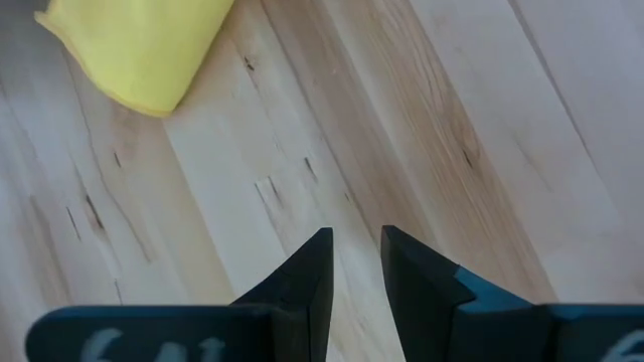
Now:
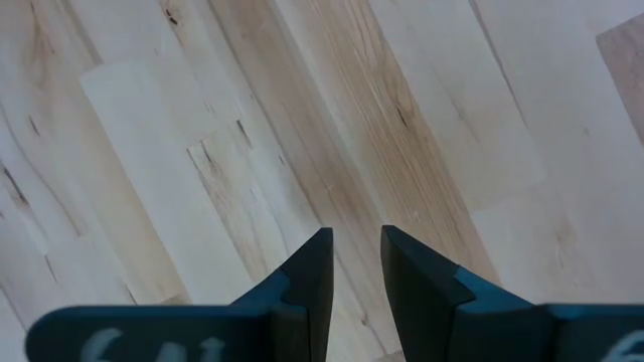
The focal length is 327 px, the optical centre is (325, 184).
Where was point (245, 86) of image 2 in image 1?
[314, 127]
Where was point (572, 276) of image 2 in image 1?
out of view
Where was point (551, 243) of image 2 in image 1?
[629, 291]
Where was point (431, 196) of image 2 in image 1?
[496, 237]
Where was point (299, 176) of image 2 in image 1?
[363, 213]
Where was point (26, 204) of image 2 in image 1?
[103, 230]
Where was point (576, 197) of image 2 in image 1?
out of view
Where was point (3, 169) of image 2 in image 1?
[85, 196]
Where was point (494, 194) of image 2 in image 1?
[563, 237]
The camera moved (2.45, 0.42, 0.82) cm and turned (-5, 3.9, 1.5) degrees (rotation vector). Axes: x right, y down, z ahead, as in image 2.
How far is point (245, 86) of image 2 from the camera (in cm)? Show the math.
Match in image 1: (314, 127)
Lens distortion: small
Corrected for the turn = (314, 127) rotated by (5, -3.9, -1.5) degrees = (289, 97)
Disparity in x = 289 − 245 = 44 px
Pixels from centre = 289 − 325 = -36 px
Depth = (focal length × move right − pixels from centre × move ahead) / disparity = (327 × 2.45 − (-36) × 0.82) / 44 = (801.15 − (-29.52)) / 44 = 830.67 / 44 = 18.9 cm
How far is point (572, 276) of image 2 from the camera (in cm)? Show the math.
Match in image 1: out of view, so can't triangulate
Estimated depth ≈ 17.1 cm
